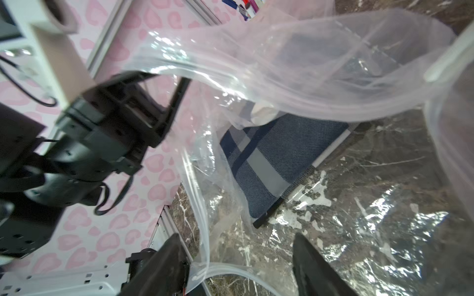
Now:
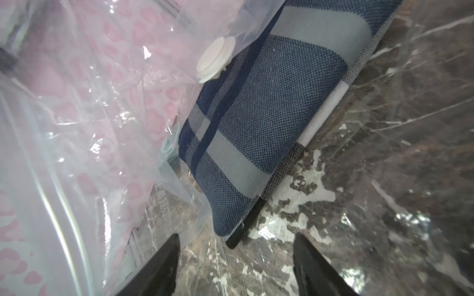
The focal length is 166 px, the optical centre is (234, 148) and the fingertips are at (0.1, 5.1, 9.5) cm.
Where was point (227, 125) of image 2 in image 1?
[264, 147]
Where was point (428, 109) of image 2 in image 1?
[395, 159]
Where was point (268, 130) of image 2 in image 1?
[293, 156]
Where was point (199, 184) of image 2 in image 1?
[238, 182]
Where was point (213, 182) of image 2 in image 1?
[251, 183]
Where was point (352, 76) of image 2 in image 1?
[353, 127]
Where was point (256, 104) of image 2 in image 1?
[285, 137]
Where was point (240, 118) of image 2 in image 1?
[274, 143]
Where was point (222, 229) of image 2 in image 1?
[255, 214]
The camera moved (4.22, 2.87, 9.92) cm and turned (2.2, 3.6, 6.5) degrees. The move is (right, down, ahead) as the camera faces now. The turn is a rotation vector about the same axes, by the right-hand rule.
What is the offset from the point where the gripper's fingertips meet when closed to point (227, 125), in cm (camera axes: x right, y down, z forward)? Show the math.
Same point in image 1: (264, 147)
Lens distortion: small
With the camera's turn undone = (264, 147) rotated by (-2.2, -3.6, -6.5) degrees = (253, 151)
Shift in x = 253 - 227 = 26 px
Pixels from centre = 253 - 234 = 19 px
Depth = (focal length * move right - pixels from centre * move ahead) / shift = (166 * 4.22 - 19 * 9.92) / 26 = (700.52 - 188.48) / 26 = 512.04 / 26 = 19.7 cm
Right of the camera ≈ -0.8 cm
Down from the camera ≈ -2.5 cm
From the fingertips = (right, down, depth) - fingertips = (-0.8, -2.5, 19.7) - (0.1, 5.1, 9.5) = (-0.9, -7.6, 10.2) cm
If I closed now, would that point be between the fingertips? no
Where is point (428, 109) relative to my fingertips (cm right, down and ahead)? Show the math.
Same point in image 1: (395, 159)
Lens distortion: small
With the camera's turn undone = (395, 159) rotated by (-2.2, -3.6, -6.5) degrees = (377, 148)
Shift in x = 377 - 428 = -51 px
Pixels from centre = 377 - 234 = 143 px
Depth = (focal length * move right - pixels from centre * move ahead) / shift = (166 * 4.22 - 143 * 9.92) / (-51) = (700.52 - 1418.56) / (-51) = -718.04 / (-51) = 14.1 cm
Right of the camera ≈ 16.5 cm
Down from the camera ≈ -3.1 cm
From the fingertips = (right, down, depth) - fingertips = (16.5, -3.1, 14.1) - (0.1, 5.1, 9.5) = (16.4, -8.2, 4.6) cm
If I closed now, would that point be between the fingertips? no
